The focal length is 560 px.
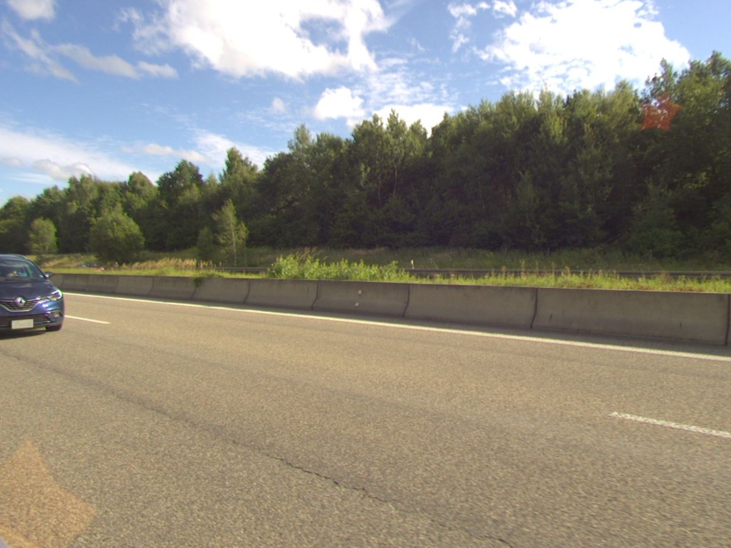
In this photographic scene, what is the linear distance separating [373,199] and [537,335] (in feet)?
199

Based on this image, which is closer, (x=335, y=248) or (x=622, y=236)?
(x=622, y=236)

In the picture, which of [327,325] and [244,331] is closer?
[244,331]

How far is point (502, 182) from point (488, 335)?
48.9 metres

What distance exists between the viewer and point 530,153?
4916cm

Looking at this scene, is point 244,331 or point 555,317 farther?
point 244,331

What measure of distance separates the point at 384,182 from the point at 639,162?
101ft

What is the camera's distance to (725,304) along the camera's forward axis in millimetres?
8520

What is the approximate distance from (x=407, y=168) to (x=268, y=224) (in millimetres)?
20817

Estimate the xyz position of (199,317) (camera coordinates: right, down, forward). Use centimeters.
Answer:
(-445, 113, 1579)

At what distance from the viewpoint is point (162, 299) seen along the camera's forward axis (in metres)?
22.6

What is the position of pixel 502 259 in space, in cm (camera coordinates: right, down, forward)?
(1115, -112, 4478)

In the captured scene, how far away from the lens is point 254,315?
15.6 metres

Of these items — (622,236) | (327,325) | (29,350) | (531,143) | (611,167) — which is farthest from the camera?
(531,143)

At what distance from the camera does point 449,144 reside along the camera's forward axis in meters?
63.7

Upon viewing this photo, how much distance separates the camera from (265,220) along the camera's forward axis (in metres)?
78.9

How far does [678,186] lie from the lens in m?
46.1

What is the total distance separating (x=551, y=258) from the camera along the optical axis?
43.9 m

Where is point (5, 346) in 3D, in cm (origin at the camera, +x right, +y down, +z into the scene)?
(-651, 126, 1094)

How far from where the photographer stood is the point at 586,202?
46168mm

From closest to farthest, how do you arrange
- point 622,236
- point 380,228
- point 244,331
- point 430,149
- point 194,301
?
point 244,331
point 194,301
point 622,236
point 380,228
point 430,149

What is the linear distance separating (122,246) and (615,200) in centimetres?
6355

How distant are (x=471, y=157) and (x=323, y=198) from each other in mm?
22018
